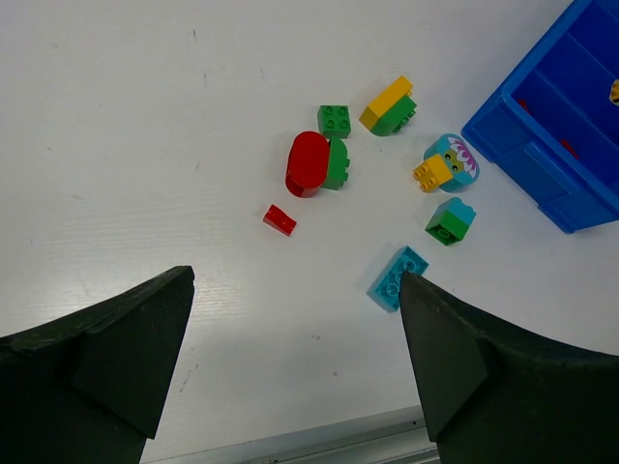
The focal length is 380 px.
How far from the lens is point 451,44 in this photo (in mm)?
501

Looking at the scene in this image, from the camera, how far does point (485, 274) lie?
0.434 meters

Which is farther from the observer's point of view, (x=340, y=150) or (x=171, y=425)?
(x=340, y=150)

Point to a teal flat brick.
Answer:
(397, 277)

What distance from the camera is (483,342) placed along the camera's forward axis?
7.8cm

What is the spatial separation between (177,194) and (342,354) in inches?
9.09

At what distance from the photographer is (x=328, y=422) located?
0.364 metres

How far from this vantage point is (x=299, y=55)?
44.8cm

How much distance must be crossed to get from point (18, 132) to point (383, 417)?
0.453 m

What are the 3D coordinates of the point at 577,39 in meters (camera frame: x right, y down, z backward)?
(0.363, -0.266, -0.509)

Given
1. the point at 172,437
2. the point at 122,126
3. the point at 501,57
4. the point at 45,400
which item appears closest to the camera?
the point at 45,400

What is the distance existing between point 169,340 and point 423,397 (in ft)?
0.274

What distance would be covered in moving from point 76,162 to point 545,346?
41.2 centimetres

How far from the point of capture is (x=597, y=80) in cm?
47.6

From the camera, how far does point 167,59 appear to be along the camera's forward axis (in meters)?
0.412

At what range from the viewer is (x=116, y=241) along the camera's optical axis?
14.16 inches

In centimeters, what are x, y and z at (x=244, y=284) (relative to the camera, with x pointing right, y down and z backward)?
(-6.5, 4.9, -37.6)

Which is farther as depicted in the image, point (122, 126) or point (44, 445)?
point (122, 126)
